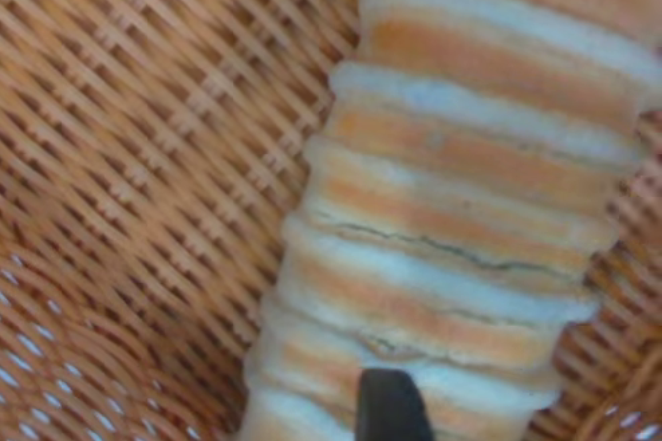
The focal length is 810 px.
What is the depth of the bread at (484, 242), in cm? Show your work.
Real size ≈ 5.5 cm
Edge pixels: (307, 186), (584, 274)
Size in the image = √((584 − 307)² + (274 − 186)²) = 291 px
Distance = focal length × real size ÷ size in the image = 810 × 5.5 ÷ 291 = 15.3 cm
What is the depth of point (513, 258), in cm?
15.3
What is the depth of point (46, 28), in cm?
19.1
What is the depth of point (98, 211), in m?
0.20
